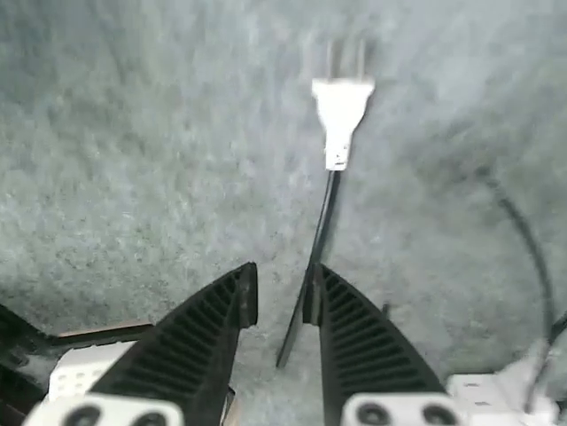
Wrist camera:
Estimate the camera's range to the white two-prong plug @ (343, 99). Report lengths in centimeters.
16.7
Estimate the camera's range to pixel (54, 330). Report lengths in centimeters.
22.9
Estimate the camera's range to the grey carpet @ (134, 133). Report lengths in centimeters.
17.5
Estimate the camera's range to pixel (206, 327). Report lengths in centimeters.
10.1
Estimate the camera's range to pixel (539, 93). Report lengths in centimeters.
16.5
